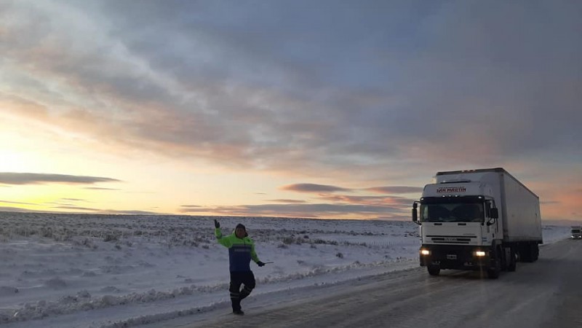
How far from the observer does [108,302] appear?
10.3 m

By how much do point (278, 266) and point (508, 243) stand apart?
10303 mm

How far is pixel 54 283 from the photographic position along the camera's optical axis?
13438mm

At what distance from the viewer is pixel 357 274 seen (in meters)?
17.0

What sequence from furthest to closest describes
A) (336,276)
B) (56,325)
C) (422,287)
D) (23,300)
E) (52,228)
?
(52,228), (336,276), (422,287), (23,300), (56,325)

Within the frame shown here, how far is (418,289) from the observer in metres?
13.2

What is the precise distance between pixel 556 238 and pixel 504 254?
6442 cm

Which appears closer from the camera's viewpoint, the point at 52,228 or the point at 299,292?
the point at 299,292

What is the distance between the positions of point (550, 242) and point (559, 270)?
43.5 meters

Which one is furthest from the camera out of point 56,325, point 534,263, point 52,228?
point 52,228

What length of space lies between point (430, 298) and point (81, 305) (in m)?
8.70

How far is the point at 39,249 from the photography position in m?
18.6

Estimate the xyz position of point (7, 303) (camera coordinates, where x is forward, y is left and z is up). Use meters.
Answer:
(10.62, 7.07, -3.48)

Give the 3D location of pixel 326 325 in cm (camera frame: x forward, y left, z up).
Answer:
(809, -67, -306)

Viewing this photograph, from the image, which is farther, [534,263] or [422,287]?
[534,263]

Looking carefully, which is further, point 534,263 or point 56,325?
point 534,263

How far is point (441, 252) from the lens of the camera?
15883mm

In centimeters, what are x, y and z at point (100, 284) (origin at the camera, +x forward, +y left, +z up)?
(1418, 636, -401)

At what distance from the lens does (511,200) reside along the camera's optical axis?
1903 centimetres

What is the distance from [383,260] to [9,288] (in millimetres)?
18736

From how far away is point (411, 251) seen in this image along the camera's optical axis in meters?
33.0

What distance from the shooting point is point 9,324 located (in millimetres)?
8273

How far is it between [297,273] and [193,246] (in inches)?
377
